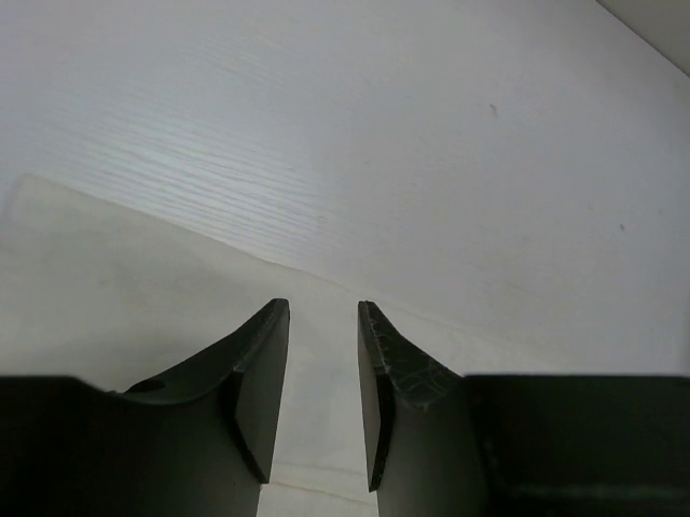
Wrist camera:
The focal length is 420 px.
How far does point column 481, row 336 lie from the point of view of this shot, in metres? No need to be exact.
0.35 m.

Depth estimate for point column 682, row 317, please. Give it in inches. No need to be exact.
19 in.

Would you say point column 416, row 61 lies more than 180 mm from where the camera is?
Yes.

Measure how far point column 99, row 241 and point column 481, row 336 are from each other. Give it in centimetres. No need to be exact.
29 cm.

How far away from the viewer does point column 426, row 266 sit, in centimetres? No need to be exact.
33 cm.

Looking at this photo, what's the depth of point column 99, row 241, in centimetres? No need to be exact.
23 cm.

